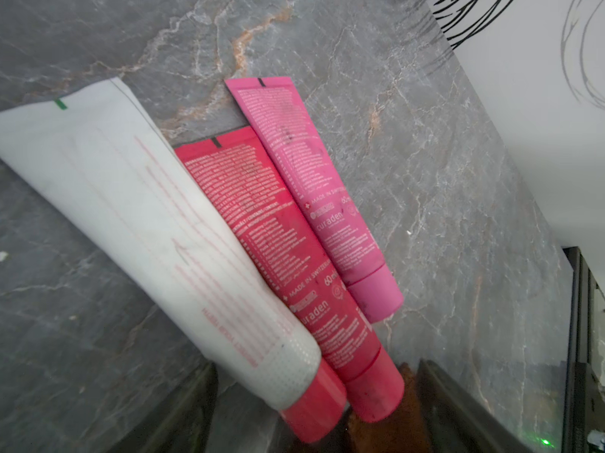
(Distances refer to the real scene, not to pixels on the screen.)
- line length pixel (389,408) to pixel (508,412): 0.168 m
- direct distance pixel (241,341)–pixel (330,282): 0.048 m
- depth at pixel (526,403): 0.216 m
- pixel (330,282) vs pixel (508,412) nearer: pixel (330,282)
